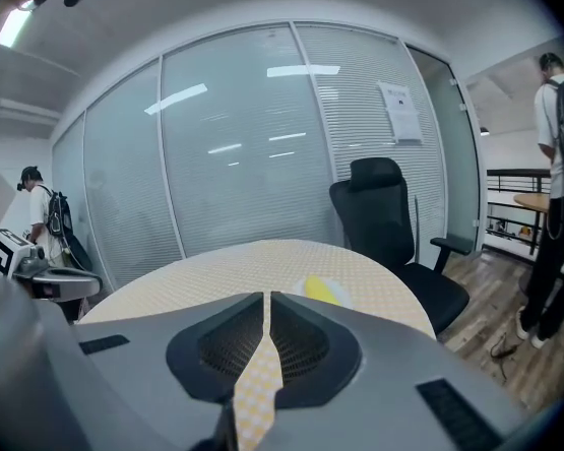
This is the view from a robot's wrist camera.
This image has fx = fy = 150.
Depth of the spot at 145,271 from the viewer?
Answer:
around 38.5 inches
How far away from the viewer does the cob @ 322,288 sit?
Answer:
around 12.8 inches
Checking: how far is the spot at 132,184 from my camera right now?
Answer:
around 32.8 inches
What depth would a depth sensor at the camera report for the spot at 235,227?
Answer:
around 37.6 inches
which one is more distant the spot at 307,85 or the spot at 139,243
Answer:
the spot at 139,243
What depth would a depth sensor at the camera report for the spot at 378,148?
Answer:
around 35.6 inches
